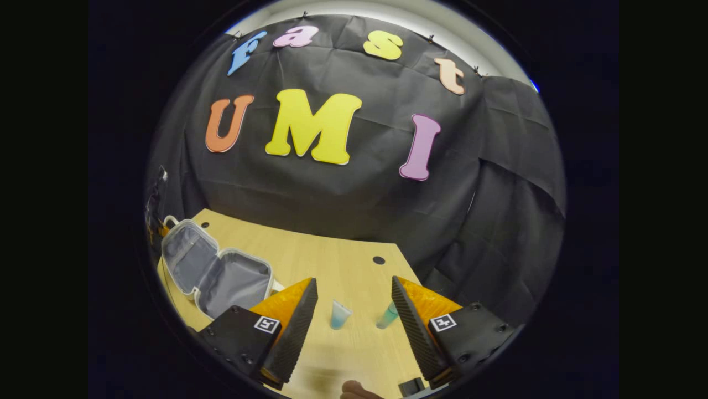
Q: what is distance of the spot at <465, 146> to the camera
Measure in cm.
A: 70.1 cm
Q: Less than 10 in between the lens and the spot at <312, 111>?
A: No
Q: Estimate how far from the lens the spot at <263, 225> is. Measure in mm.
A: 774 mm
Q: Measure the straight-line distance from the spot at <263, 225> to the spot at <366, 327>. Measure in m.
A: 0.649 m
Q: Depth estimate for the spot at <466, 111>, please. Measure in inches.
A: 24.3 in
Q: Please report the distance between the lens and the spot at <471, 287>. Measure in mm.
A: 788 mm
